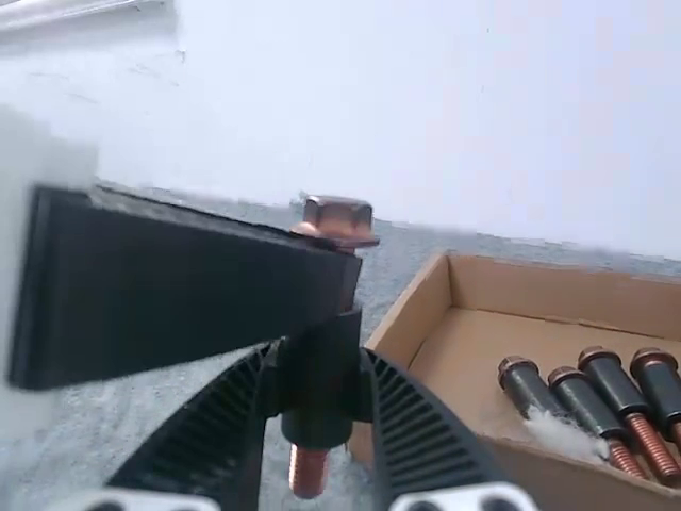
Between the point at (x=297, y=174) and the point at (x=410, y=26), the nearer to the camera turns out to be the point at (x=410, y=26).
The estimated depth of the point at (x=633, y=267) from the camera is 37.3 centimetres.
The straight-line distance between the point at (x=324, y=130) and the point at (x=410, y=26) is 13.5 centimetres.
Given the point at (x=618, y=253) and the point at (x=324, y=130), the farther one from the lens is the point at (x=324, y=130).
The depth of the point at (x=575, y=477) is 16.2 centimetres.
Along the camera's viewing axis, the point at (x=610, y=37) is 35.1 centimetres out.
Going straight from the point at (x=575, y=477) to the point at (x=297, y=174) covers 44.1 centimetres.
